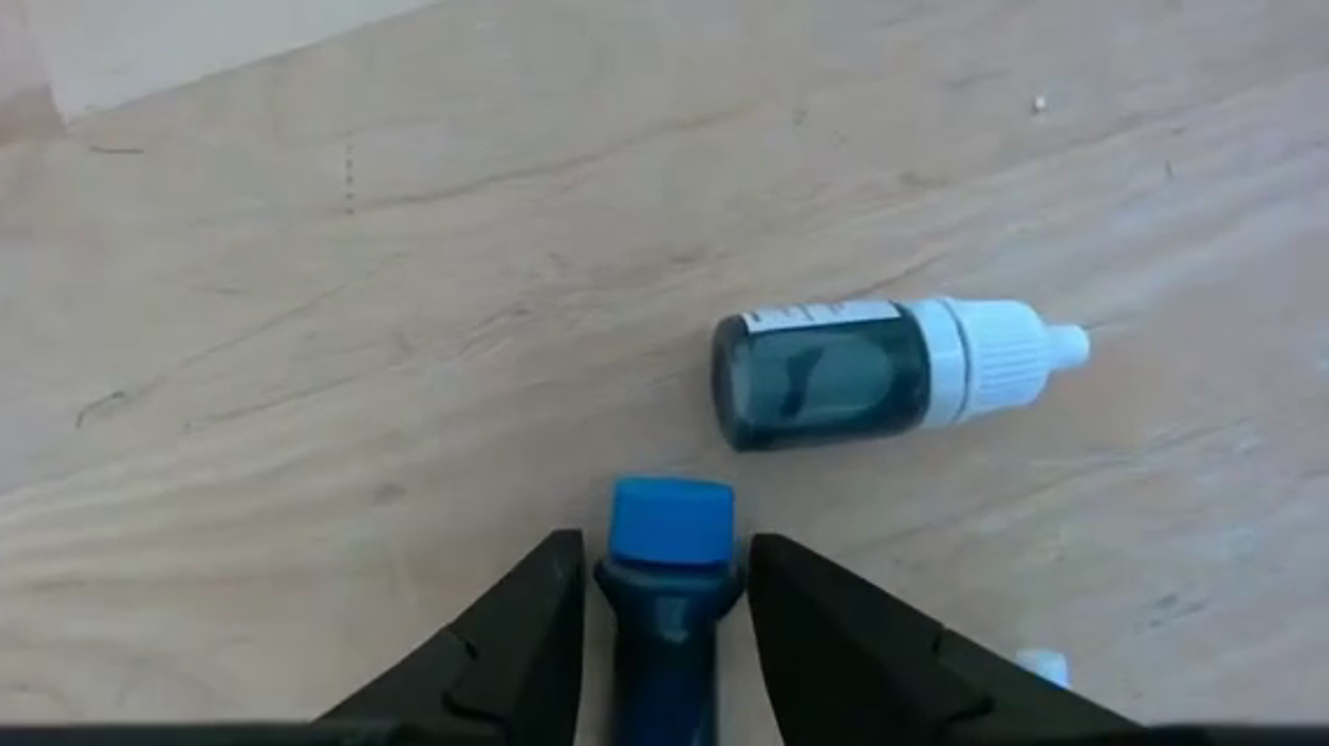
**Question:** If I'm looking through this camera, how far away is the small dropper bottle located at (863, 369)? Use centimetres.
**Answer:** I'd estimate 9.5 centimetres.

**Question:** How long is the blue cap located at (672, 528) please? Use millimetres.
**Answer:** 15 millimetres.

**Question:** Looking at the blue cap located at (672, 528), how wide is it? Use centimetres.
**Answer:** 1.1 centimetres

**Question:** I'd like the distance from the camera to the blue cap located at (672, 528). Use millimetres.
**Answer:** That's 96 millimetres.

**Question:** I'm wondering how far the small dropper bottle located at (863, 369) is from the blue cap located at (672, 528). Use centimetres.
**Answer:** roughly 3.1 centimetres

